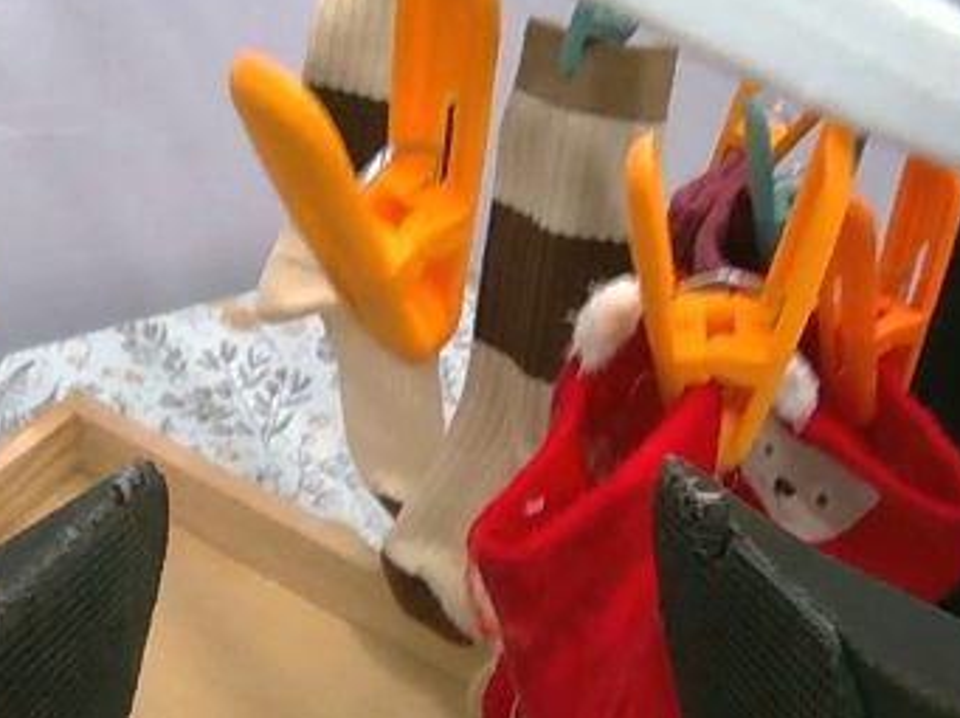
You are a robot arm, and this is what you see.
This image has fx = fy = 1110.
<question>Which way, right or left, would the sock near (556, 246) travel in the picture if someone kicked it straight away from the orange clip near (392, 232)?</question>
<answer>right</answer>
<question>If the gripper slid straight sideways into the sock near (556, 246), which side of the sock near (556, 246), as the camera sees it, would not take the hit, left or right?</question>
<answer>right</answer>
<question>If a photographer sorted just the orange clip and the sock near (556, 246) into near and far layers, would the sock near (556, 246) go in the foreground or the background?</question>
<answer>the background</answer>
